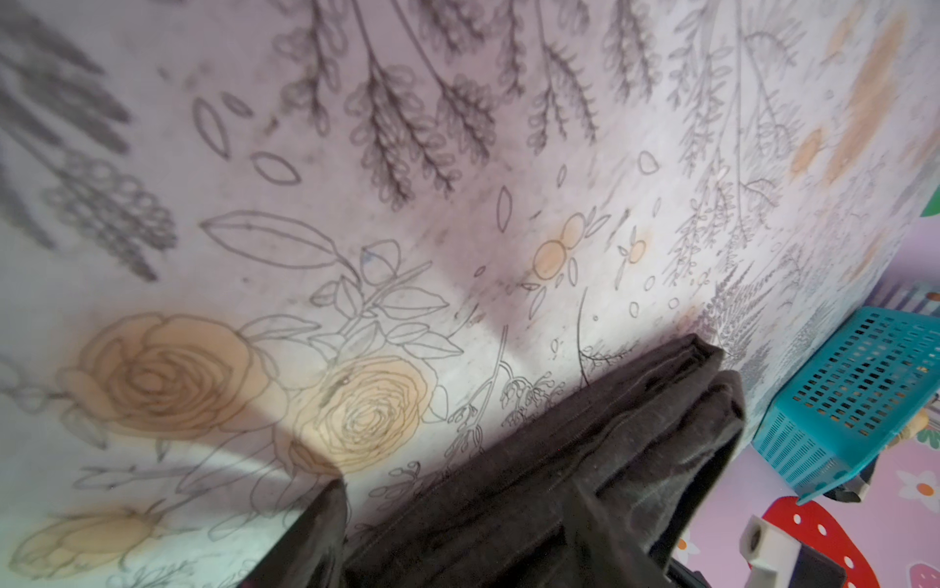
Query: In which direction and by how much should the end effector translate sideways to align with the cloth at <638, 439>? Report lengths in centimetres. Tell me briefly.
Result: Should be 7.6 cm right.
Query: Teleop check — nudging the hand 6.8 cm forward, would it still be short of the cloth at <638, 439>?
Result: nope
